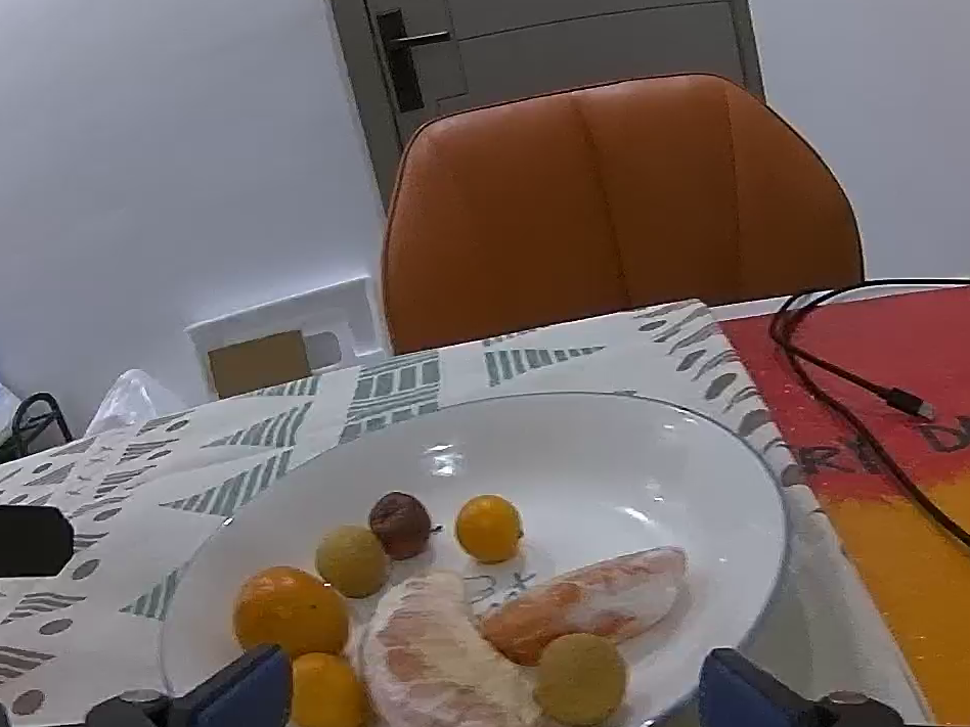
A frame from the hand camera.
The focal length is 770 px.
In image terms, the vertical direction the orange @ (284, 608) must move to reach the glossy round white plate @ (603, 474) is up.
Relative to the brownish-green round fruit @ (580, 668), the orange @ (284, 608) is on the left in the image.
Horizontal move in the image needed to bring the orange @ (284, 608) to the glossy round white plate @ (603, 474): right.
Considering only the image's vertical axis, the way the brownish-green round fruit @ (580, 668) lies from the glossy round white plate @ (603, 474) is down.
